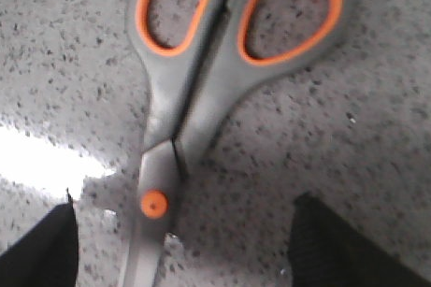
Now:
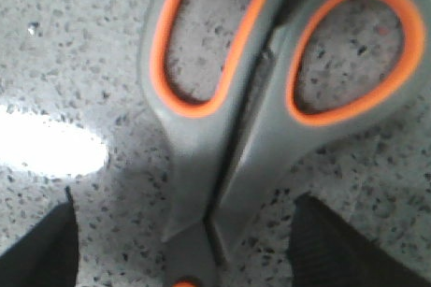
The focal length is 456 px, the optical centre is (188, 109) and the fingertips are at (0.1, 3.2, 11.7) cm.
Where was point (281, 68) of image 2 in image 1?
[235, 20]
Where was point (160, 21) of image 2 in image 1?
out of view
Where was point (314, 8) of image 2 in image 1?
out of view
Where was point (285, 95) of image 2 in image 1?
[238, 41]
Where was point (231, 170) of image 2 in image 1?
[195, 101]
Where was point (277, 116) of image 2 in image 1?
[231, 57]
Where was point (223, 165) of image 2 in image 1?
[189, 96]
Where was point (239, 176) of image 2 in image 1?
[201, 106]
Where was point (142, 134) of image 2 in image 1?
[126, 73]
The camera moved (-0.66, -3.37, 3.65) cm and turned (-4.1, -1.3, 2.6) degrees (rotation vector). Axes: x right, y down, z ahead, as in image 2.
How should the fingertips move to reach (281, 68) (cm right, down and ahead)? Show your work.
Match in image 1: (235, 20)
Lens distortion: small
Corrected for the turn = (235, 20) rotated by (4.1, 1.3, -2.6) degrees = (241, -17)
Shift in y = -17 - 68 = -85 px
Pixels from centre = -17 - 109 = -126 px
Depth = (focal length * move down - pixels from centre * move ahead) / shift = (456 * (-3.37) - (-126) * 3.65) / (-85) = (-1536.72 - (-459.9)) / (-85) = -1076.82 / (-85) = 12.7 cm
Right of the camera = (x - centre x) * depth / focal length = (281 - 188) * 12.7 / 456 = 2.6 cm
Down from the camera = (y - centre y) * depth / focal length = (68 - 109) * 12.7 / 456 = -1.1 cm
From the fingertips = (right, down, depth) - fingertips = (2.6, -1.1, 12.7) - (0.1, 3.2, 11.7) = (2.5, -4.3, 1.0) cm
Between the fingers? no
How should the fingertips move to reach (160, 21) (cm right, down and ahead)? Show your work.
Match in image 1: out of view, so can't triangulate
Estimated depth ~ 12.8 cm
Right of the camera = (x - centre x) * depth / focal length = (160 - 188) * 12.8 / 456 = -0.8 cm
Down from the camera = (y - centre y) * depth / focal length = (21 - 109) * 12.8 / 456 = -2.5 cm
From the fingertips = (right, down, depth) - fingertips = (-0.8, -2.5, 12.8) - (0.1, 3.2, 11.7) = (-0.9, -5.7, 1.1) cm
Between the fingers? no
